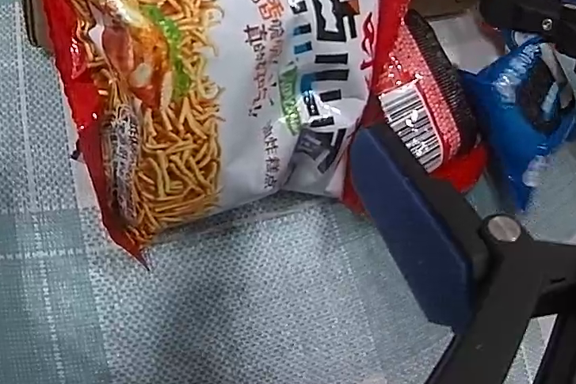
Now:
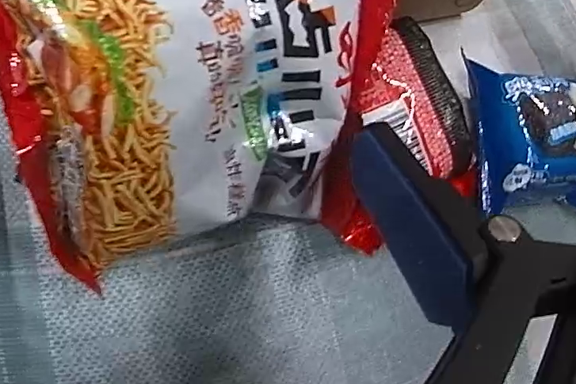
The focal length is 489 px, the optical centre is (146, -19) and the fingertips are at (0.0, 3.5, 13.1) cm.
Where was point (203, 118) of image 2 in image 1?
[248, 93]
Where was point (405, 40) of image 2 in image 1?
[412, 32]
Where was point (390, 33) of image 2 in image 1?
[402, 24]
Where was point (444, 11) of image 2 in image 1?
[447, 7]
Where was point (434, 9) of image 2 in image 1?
[438, 5]
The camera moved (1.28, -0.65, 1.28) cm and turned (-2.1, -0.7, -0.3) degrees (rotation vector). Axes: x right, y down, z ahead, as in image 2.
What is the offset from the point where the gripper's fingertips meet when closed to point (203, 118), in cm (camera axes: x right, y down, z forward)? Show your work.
Same point in image 1: (248, 93)
Lens distortion: small
Corrected for the turn = (248, 93) rotated by (2.1, 0.7, 0.3) degrees = (253, 75)
Disparity in x = 253 - 203 = 50 px
Pixels from centre = 253 - 146 = 107 px
Depth = (focal length * move right - pixels from centre * move ahead) / disparity = (489 * 1.28 - 107 * 1.28) / 50 = (625.92 - 136.96) / 50 = 488.96 / 50 = 9.8 cm
Right of the camera = (x - centre x) * depth / focal length = (203 - 146) * 9.8 / 489 = 1.1 cm
Down from the camera = (y - centre y) * depth / focal length = (118 - (-19)) * 9.8 / 489 = 2.7 cm
Offset = (right, down, depth) - fingertips = (1.1, 2.7, 9.8) - (0.0, 3.5, 13.1) = (1.1, -0.8, -3.3) cm
If I closed now, would that point be between the fingertips? maybe
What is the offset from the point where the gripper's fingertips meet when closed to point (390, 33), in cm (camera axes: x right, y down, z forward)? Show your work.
Same point in image 1: (402, 24)
Lens distortion: significant, but it mostly cancels in the depth
Corrected for the turn = (402, 24) rotated by (2.1, 0.7, 0.3) degrees = (409, 8)
Disparity in y = 8 - 33 = -25 px
Pixels from centre = 8 - (-19) = 27 px
Depth = (focal length * move down - pixels from centre * move ahead) / disparity = (489 * (-0.65) - 27 * 1.28) / (-25) = (-317.85 - 34.56) / (-25) = -352.41 / (-25) = 14.1 cm
Right of the camera: about 7.7 cm
Down from the camera: about 1.7 cm
Offset = (right, down, depth) - fingertips = (7.7, 1.7, 14.1) - (0.0, 3.5, 13.1) = (7.7, -1.8, 1.0) cm
If I closed now, would that point be between the fingertips? no
